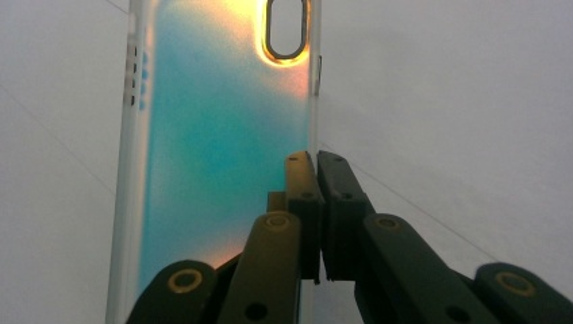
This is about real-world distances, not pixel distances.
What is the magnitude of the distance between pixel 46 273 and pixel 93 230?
0.04 metres

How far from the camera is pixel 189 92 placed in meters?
0.10

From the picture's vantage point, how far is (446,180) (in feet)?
0.46

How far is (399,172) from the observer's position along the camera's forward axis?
0.476 ft

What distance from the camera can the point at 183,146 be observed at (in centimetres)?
9.7

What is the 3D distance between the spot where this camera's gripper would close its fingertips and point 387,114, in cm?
6.8

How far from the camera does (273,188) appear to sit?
9.9 centimetres

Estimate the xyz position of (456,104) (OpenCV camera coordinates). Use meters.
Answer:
(0.087, -0.029, 0.149)

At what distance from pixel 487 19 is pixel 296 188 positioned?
0.514 ft

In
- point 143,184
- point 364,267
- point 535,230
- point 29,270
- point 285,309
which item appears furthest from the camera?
point 29,270

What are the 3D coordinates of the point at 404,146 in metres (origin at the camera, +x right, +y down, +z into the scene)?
(0.060, -0.008, 0.148)

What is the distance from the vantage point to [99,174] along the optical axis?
172mm

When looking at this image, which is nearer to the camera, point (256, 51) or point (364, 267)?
point (364, 267)

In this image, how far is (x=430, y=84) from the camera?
154mm

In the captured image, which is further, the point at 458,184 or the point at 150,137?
the point at 458,184

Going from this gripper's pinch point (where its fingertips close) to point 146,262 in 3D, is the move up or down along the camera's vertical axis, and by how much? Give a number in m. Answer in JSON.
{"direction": "down", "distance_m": 0.026}

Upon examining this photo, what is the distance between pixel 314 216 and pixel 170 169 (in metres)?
0.05

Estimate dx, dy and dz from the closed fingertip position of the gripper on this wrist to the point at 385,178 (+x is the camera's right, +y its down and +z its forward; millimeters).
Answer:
(41, 2, 33)

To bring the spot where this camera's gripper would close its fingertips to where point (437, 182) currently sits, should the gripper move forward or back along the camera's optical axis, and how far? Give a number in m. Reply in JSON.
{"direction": "forward", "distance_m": 0.029}

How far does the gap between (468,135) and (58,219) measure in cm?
22.8

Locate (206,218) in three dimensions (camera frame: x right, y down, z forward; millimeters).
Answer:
(-27, 19, 98)

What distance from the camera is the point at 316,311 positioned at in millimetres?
136

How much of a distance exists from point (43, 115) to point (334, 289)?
0.682 feet

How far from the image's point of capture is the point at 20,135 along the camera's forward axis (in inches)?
7.40

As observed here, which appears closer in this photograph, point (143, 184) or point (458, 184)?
point (143, 184)

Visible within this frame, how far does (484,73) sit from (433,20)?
0.04 m

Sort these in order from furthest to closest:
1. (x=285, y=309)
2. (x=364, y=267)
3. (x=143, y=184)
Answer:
1. (x=143, y=184)
2. (x=364, y=267)
3. (x=285, y=309)
